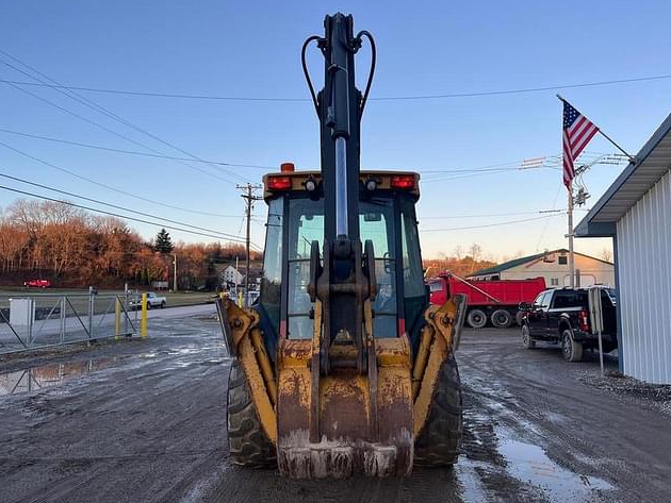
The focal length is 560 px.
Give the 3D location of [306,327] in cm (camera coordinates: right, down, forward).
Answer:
(-27, 70, 518)

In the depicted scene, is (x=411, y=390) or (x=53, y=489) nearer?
(x=411, y=390)

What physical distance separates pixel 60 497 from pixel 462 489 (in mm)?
3421

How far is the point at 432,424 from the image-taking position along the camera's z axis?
480cm

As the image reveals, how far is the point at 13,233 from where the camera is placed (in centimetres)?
7915

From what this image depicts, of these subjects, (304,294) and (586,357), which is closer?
(304,294)

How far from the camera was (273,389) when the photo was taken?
4.43 m

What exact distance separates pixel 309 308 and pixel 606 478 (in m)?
3.18

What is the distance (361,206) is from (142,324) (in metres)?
19.0

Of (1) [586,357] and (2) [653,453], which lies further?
(1) [586,357]

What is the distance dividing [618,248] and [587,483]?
8.07 meters

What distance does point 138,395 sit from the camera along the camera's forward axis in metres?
9.90

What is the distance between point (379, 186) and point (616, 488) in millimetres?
3418

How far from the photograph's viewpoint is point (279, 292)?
17.7 ft

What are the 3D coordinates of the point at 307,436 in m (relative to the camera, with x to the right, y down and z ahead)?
(-0.20, 1.32, 3.97)

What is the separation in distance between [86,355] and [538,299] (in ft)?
45.2

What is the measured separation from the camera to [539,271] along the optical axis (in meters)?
56.3

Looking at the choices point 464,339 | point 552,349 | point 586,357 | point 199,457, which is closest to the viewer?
point 199,457

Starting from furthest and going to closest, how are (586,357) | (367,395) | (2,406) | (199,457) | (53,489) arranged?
(586,357), (2,406), (199,457), (53,489), (367,395)

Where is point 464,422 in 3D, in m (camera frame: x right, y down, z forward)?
(1.74, 2.31, 7.51)

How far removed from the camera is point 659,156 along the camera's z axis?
31.6 ft

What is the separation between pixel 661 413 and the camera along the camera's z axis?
8.16 m

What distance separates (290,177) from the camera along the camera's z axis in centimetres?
541
